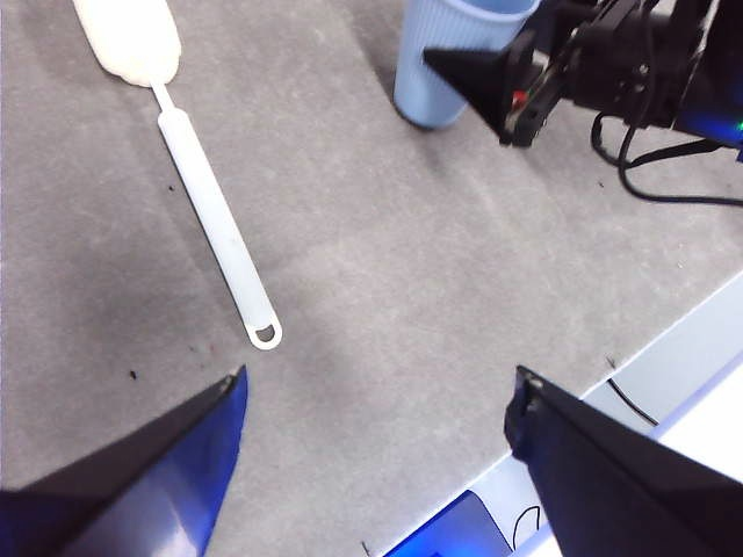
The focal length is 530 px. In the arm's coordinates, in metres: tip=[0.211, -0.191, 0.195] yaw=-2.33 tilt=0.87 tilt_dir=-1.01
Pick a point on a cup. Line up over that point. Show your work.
Cup: at (442, 23)
Spot straight below the gripper: (286, 478)
Gap right in the picture ~ 0.064 m
Gap up in the picture ~ 0.255 m
Picture right, in the arm's axes = (cos(yaw), sin(yaw)) = (cos(-2.33), sin(-2.33)) = (-0.688, -0.725)
Picture up, in the arm's axes = (-sin(yaw), cos(yaw)) = (0.725, -0.688)
Move = gap right * picture right + gap up * picture up = 0.064 * (-0.688, -0.725) + 0.255 * (0.725, -0.688) = (0.141, -0.222) m
Goal = tip + move = (0.211, -0.191) + (0.141, -0.222) = (0.352, -0.413) m
Length of the move = sqrt(0.141**2 + (-0.222)**2) = 0.263 m
Lined up to begin with (within 0.02 m)? 0.263 >= 0.02, so no
